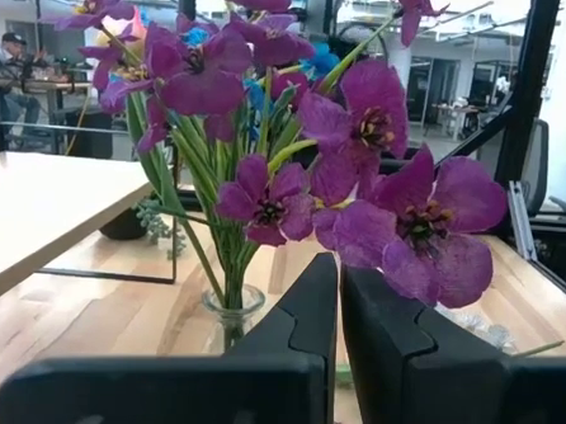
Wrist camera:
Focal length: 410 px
Give the horizontal offset in the image from the fingertips to the purple flower near [362, 131]. I need it in meters. Number only. Count left as positive. -> -0.005
State the up/down offset of the purple flower near [362, 131] from the gripper's pointing line in the tool frame. I need it in meters. Number only. Use signs: + is up. -> 0.037
